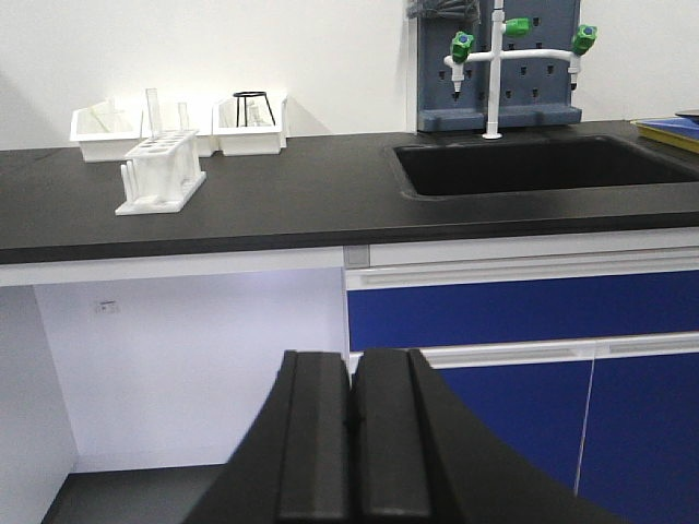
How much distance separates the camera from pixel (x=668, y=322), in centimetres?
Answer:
84.8 cm.
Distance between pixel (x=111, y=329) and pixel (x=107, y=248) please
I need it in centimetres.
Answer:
54.7 cm.
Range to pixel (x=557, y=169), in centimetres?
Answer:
128.8 cm.
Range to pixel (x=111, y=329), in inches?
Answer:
48.4 in.
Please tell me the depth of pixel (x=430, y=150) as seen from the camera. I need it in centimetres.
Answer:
126.1 cm.
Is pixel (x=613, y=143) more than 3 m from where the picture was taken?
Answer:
No.
